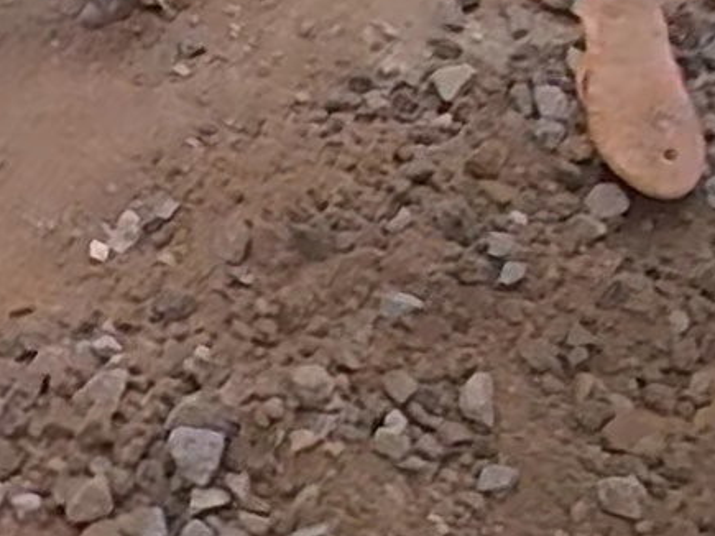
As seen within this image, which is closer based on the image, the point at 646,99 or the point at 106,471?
the point at 106,471

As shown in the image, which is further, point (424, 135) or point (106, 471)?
point (424, 135)

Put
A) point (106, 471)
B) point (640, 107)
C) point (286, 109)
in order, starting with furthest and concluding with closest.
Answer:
point (286, 109) → point (640, 107) → point (106, 471)

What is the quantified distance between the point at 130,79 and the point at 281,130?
6.71 inches

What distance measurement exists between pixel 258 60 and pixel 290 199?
0.29m

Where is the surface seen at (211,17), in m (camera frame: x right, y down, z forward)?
(-0.152, -0.260, 1.252)

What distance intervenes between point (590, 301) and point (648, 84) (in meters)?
0.21

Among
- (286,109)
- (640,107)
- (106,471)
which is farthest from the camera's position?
(286,109)

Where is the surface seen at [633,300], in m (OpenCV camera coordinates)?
(0.223, 0.026, 0.963)

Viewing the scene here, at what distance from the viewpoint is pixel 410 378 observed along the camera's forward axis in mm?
894

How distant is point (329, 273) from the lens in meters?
0.93

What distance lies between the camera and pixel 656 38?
106.9 cm

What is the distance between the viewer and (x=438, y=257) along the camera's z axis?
3.053ft

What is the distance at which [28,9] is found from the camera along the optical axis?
1.23 m

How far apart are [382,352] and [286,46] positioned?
42.7 cm

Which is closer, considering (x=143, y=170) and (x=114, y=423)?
(x=114, y=423)

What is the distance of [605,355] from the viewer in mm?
937

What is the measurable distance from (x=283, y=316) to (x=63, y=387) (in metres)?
0.17

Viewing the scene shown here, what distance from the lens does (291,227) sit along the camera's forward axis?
942 millimetres

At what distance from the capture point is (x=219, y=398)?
0.84 metres

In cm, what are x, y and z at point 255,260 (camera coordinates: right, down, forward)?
(-8.0, -0.6, 94.6)

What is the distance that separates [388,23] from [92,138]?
1.023 feet

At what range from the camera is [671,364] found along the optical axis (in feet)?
3.08
